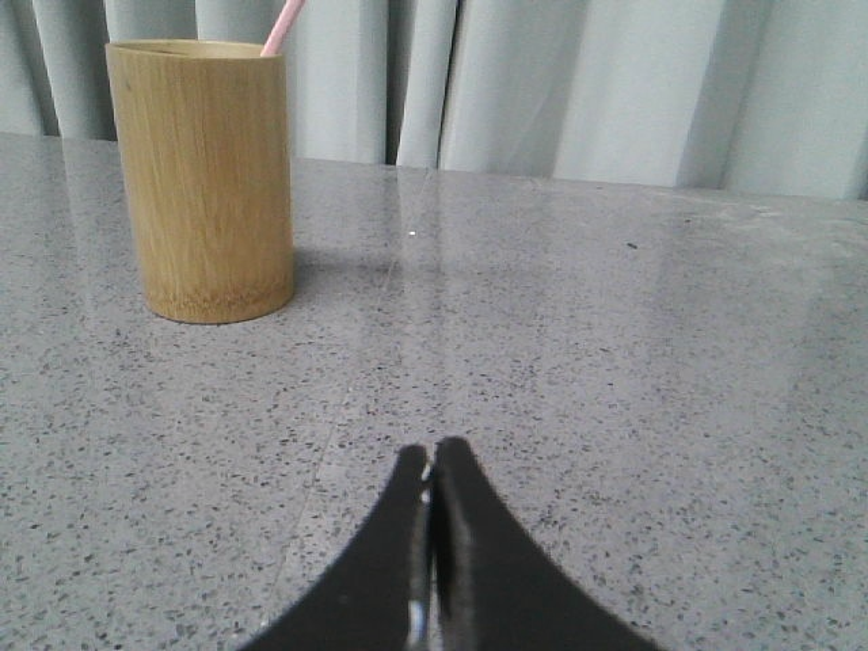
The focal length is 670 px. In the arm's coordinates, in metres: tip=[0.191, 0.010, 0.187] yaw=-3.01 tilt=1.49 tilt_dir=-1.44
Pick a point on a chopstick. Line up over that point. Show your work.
Chopstick: pixel (281, 25)
Going straight down, the gripper lands: below the image
Offset right in the image ≈ -0.074 m
Offset up in the image ≈ 0.247 m
Image right, in the arm's axes = (cos(yaw), sin(yaw)) = (cos(-3.01), sin(-3.01)) = (-0.991, -0.131)
Image up, in the arm's axes = (-sin(yaw), cos(yaw)) = (0.131, -0.991)
Move = offset right · image right + offset up · image up = -0.074 · (-0.991, -0.131) + 0.247 · (0.131, -0.991) = (0.106, -0.235) m
Target = tip + move = (0.191, 0.010) + (0.106, -0.235) = (0.297, -0.225) m
Distance to move = √(0.106² + (-0.235)²) = 0.258 m
Lined up to begin with (within 0.02 m)? 0.258 ≥ 0.02, so no
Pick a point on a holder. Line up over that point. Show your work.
Holder: pixel (205, 181)
Going straight down, the gripper lands: below the image
Offset right in the image ≈ -0.106 m
Offset up in the image ≈ 0.210 m
Image right, in the arm's axes = (cos(yaw), sin(yaw)) = (cos(-3.01), sin(-3.01)) = (-0.991, -0.131)
Image up, in the arm's axes = (-sin(yaw), cos(yaw)) = (0.131, -0.991)
Move = offset right · image right + offset up · image up = -0.106 · (-0.991, -0.131) + 0.210 · (0.131, -0.991) = (0.133, -0.194) m
Target = tip + move = (0.191, 0.010) + (0.133, -0.194) = (0.324, -0.184) m
Distance to move = √(0.133² + (-0.194)²) = 0.235 m
Lined up to begin with (within 0.02 m)? 0.235 ≥ 0.02, so no
